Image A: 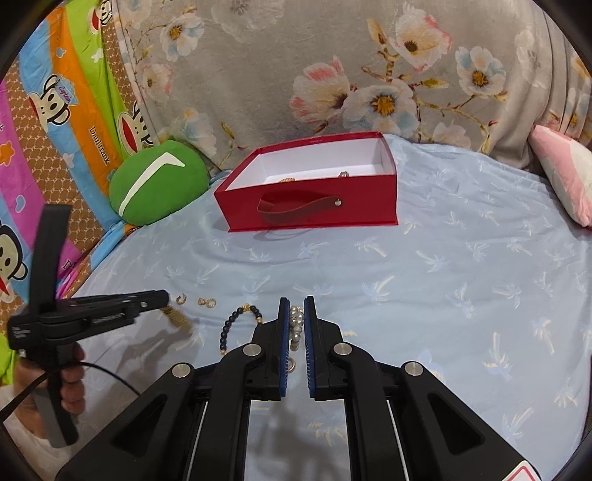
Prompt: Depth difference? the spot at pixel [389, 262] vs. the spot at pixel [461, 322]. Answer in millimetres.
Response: 99 mm

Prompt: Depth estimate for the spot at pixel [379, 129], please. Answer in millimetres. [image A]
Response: 559 mm

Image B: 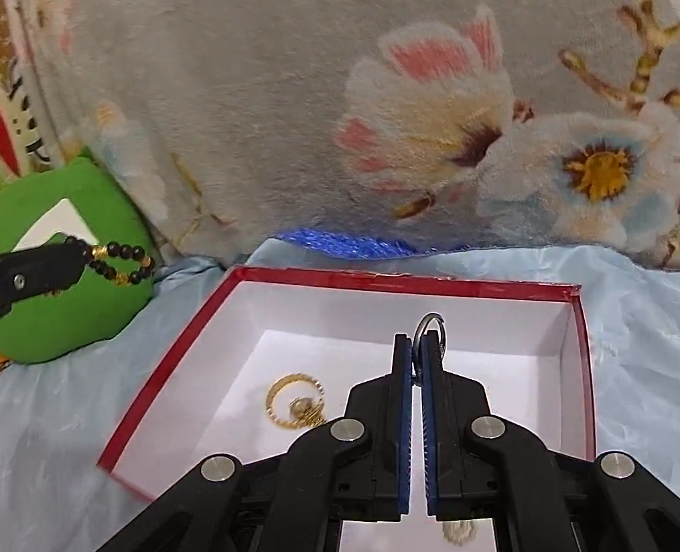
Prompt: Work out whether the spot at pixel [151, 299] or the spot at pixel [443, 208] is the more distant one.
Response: the spot at pixel [151, 299]

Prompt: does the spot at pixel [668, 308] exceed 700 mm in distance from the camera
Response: no

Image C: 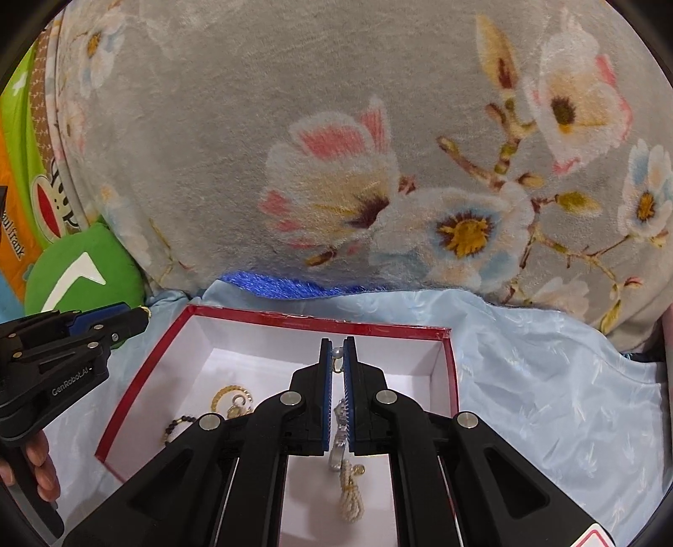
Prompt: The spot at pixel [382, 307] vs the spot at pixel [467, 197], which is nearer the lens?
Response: the spot at pixel [467, 197]

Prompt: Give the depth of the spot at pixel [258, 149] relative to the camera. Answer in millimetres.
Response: 258 mm

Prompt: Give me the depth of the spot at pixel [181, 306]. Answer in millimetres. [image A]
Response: 304 mm

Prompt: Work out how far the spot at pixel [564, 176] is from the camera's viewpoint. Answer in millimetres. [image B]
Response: 338 mm

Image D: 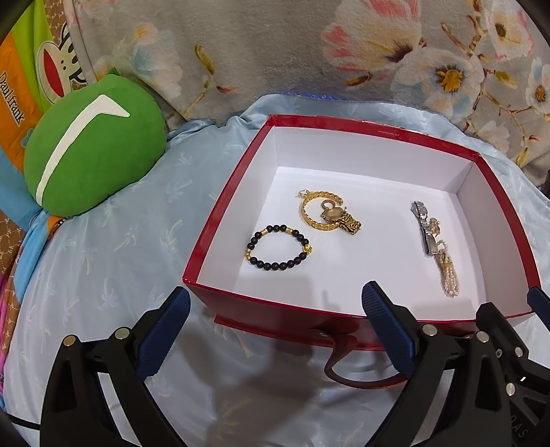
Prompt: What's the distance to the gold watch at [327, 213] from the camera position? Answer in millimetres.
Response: 261 mm

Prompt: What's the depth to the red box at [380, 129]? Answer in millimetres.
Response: 244 mm

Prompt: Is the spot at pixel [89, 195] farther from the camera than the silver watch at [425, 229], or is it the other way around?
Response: the spot at pixel [89, 195]

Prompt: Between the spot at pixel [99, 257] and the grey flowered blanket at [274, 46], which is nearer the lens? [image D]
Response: the spot at pixel [99, 257]

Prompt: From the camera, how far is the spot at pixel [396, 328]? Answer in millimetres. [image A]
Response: 214 mm

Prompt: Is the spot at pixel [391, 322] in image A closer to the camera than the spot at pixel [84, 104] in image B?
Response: yes

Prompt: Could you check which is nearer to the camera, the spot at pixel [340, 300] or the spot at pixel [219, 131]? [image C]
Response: the spot at pixel [219, 131]

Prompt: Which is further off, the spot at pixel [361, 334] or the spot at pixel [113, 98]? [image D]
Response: the spot at pixel [113, 98]

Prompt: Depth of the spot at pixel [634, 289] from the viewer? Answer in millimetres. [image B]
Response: 322 mm

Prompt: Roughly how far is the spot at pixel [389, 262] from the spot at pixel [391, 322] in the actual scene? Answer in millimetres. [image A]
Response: 96 mm

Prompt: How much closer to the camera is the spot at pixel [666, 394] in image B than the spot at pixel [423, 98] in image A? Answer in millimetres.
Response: 177 mm

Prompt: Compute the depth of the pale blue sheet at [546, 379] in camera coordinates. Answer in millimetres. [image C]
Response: 231 mm

